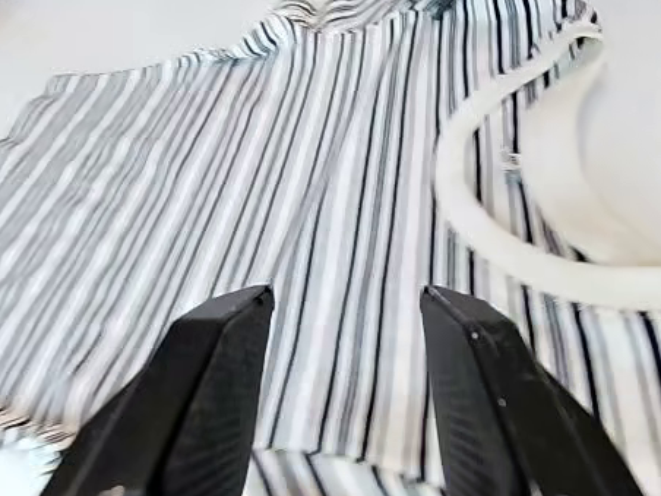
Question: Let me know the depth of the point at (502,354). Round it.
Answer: 6cm

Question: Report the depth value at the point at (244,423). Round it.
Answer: 8cm

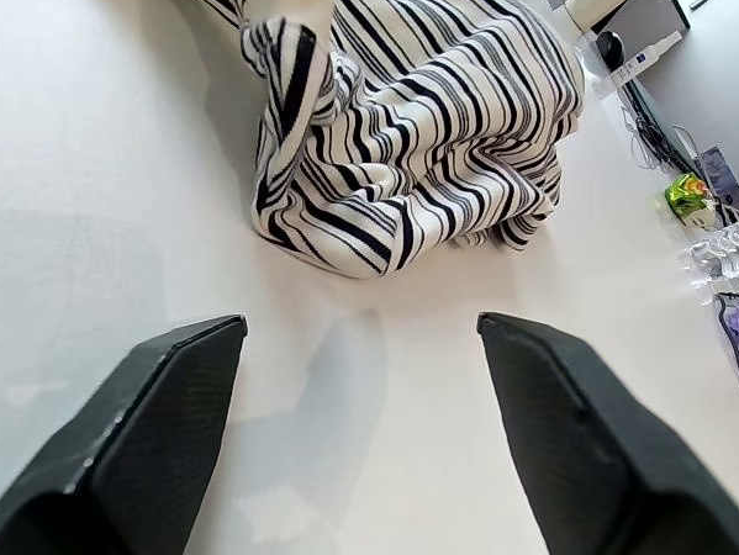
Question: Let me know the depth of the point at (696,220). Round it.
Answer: 59cm

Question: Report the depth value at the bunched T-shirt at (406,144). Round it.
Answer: 15cm

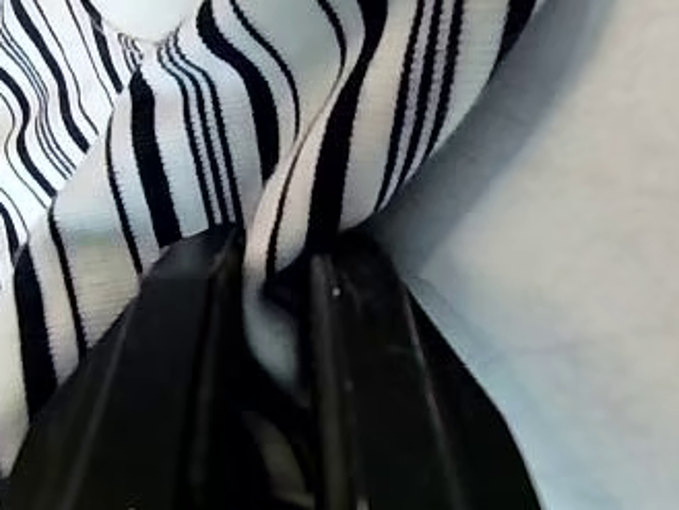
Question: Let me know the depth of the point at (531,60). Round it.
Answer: 8cm

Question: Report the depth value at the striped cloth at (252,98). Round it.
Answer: 9cm

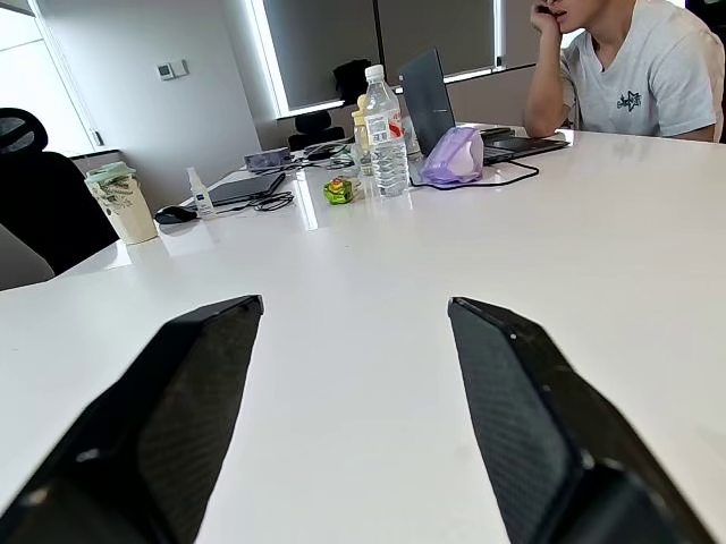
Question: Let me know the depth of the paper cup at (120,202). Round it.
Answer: 67cm

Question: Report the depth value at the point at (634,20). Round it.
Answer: 74cm

